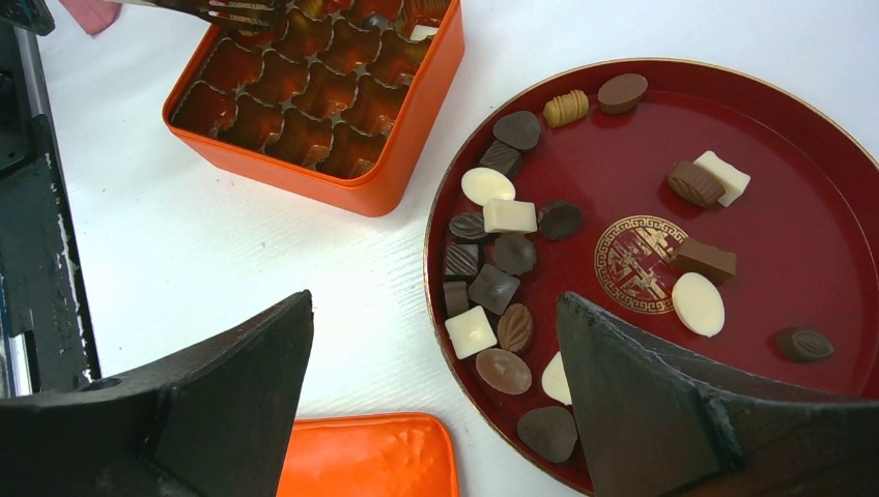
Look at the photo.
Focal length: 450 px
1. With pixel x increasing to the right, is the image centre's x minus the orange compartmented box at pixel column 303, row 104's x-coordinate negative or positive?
positive
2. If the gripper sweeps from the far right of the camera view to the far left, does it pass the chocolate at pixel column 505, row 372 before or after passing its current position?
before
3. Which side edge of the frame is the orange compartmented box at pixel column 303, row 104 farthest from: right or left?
right
